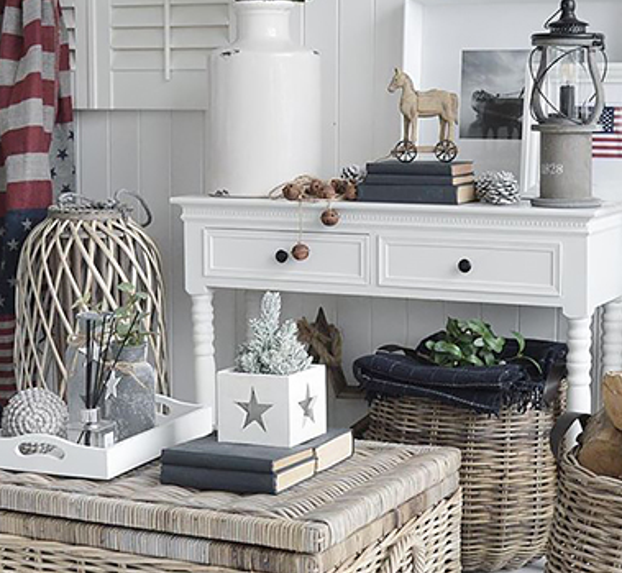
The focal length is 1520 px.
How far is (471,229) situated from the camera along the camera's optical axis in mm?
3249

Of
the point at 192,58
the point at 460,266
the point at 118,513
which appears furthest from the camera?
the point at 192,58

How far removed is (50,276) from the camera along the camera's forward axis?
3.64 m

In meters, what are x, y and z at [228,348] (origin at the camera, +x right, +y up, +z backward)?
(-0.22, -0.16, -3.99)

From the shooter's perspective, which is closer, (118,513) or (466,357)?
(118,513)

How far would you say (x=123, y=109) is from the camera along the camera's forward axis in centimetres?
404

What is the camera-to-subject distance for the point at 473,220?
324 centimetres

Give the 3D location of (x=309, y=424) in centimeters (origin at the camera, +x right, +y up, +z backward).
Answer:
(0, -22, -242)

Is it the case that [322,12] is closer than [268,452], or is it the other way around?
[268,452]

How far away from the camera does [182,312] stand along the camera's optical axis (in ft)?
13.2

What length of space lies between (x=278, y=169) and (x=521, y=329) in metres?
0.71

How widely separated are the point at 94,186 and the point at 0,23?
506 mm

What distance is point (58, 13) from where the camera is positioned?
13.0 feet

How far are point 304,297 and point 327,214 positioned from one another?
580 millimetres

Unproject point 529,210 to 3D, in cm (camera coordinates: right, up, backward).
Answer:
(45, 16, -317)

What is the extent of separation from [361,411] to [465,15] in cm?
102

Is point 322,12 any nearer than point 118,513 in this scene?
No

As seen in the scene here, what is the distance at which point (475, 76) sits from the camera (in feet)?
11.9

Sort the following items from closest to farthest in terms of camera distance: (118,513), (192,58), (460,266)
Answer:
(118,513) → (460,266) → (192,58)

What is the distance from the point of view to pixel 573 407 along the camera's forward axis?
3.18m

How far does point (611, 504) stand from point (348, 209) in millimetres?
1054

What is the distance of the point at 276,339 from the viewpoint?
7.81 ft

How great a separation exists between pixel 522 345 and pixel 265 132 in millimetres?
773
